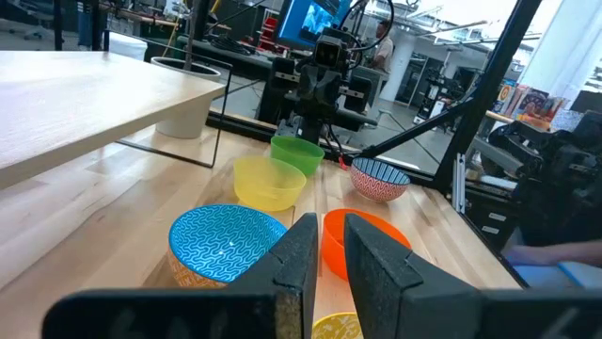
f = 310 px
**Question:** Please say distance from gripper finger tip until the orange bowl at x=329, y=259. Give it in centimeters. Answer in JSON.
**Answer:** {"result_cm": 28.9}

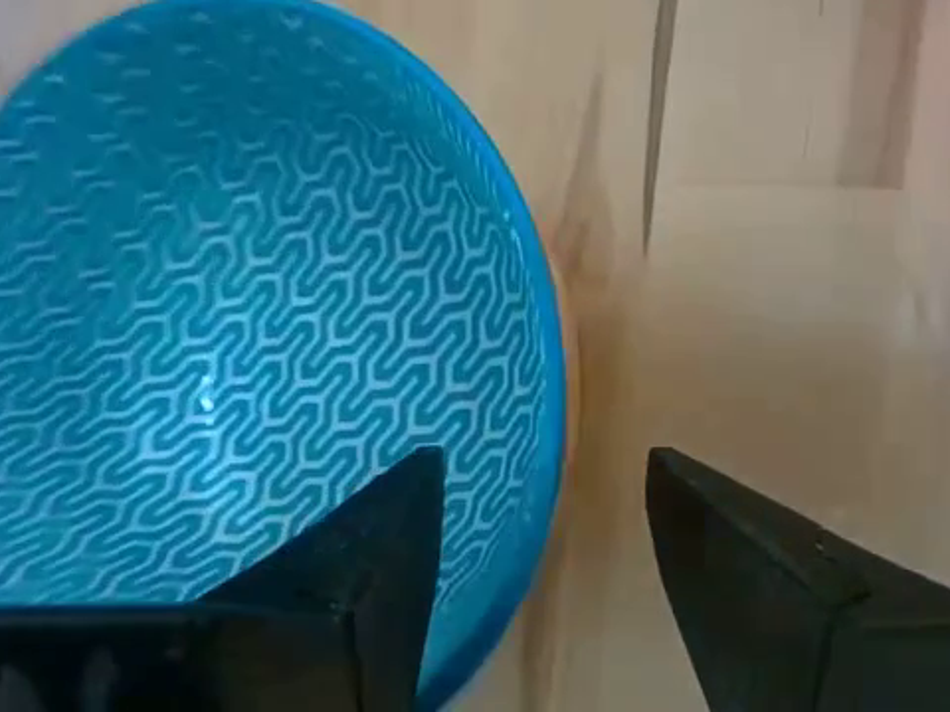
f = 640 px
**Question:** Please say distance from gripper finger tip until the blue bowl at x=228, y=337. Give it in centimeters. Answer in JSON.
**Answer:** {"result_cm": 6.9}

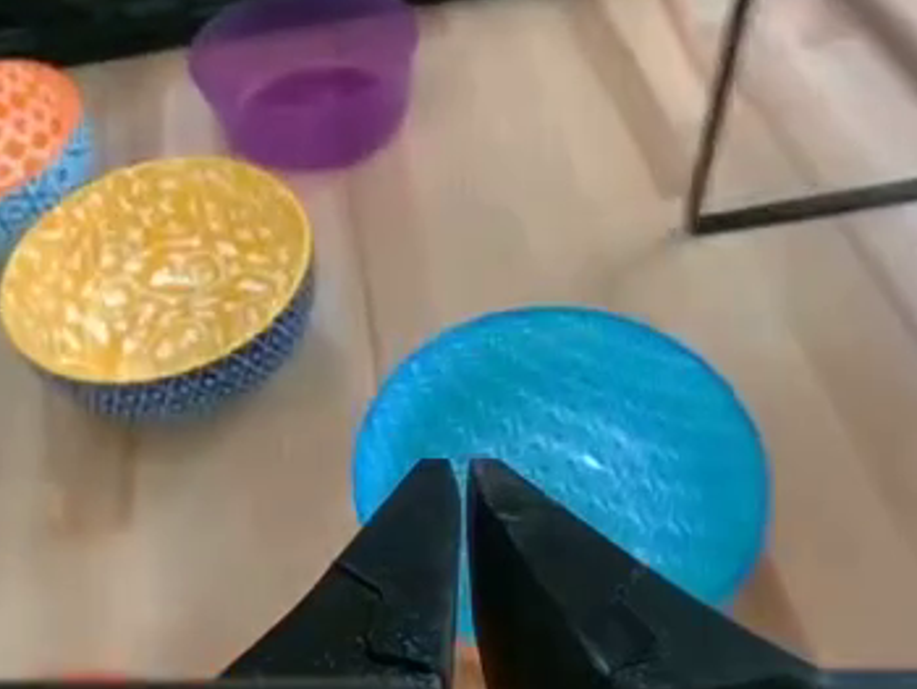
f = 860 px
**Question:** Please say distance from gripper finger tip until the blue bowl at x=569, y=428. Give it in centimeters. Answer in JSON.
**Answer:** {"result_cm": 16.9}

